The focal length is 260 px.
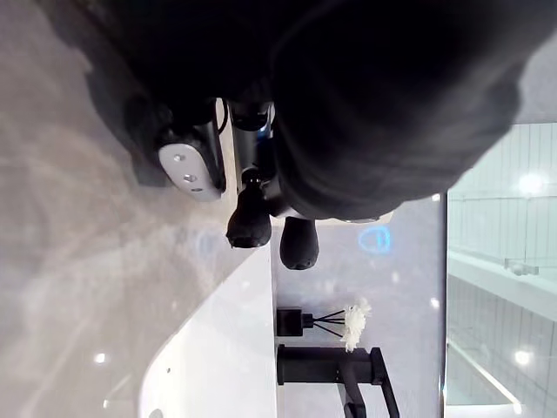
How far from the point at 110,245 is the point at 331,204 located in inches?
2.48

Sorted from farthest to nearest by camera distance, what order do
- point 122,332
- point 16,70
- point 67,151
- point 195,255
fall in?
point 195,255, point 122,332, point 67,151, point 16,70

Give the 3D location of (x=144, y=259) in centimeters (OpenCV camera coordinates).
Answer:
(-5.1, 1.5, 9.4)

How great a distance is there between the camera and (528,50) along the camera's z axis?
0.04 meters

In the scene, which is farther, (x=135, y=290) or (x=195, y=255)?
(x=195, y=255)

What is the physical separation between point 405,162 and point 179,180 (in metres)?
0.08

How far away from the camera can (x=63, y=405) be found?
6.6cm

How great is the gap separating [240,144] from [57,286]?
0.254 ft

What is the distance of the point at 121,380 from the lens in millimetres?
97

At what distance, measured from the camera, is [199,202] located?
0.14 m

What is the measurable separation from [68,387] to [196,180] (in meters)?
0.07

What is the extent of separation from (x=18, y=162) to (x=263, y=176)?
0.08 m

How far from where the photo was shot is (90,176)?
0.06m

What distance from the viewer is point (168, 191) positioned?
106 mm

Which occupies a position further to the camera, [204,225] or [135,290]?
[204,225]

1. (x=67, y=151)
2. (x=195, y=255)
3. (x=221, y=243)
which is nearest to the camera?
(x=67, y=151)

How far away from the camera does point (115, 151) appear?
6.9 cm

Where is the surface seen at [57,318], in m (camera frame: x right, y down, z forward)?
(-0.056, 0.024, 0.064)

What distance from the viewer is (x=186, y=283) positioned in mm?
127

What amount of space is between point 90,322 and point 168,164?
53mm

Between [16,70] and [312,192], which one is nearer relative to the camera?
[16,70]

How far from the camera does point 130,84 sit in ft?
0.22

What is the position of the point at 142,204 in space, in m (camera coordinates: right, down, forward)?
(-0.047, -0.005, 0.087)
